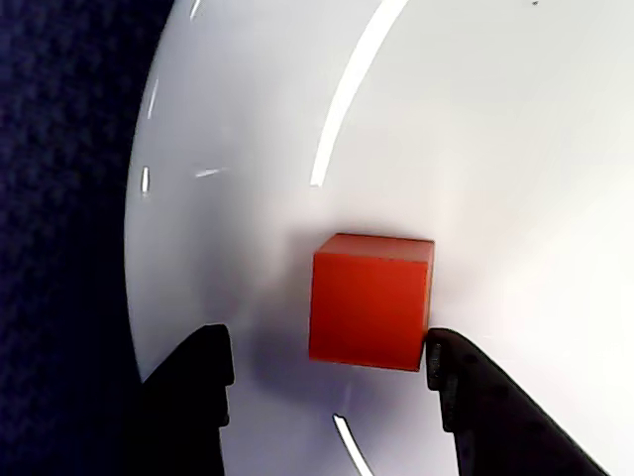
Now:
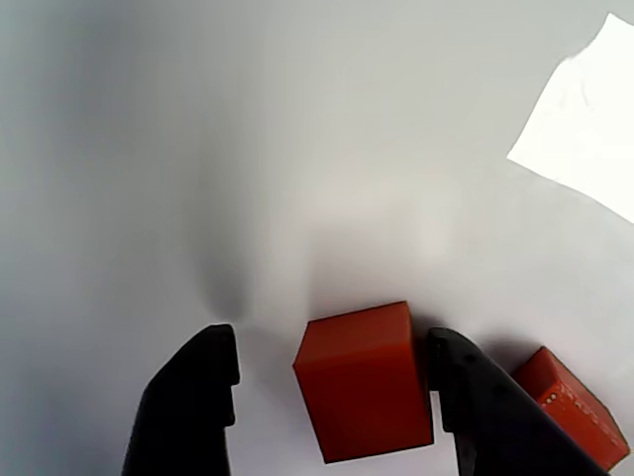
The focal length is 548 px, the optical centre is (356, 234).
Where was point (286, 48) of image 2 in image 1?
out of view
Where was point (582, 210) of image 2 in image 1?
out of view
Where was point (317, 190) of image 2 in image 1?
out of view
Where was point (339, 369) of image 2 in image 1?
moved
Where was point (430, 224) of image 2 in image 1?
out of view
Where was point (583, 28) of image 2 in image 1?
out of view
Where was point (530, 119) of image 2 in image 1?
out of view
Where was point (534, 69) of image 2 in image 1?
out of view
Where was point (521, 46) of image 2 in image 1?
out of view
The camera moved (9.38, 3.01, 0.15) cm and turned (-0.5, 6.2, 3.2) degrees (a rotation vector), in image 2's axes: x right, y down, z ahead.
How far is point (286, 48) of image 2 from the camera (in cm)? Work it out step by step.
In image 1: out of view, so can't triangulate
Depth ≈ 10.9 cm
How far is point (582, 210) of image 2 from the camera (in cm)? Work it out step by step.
In image 1: out of view, so can't triangulate
Depth ≈ 11.1 cm
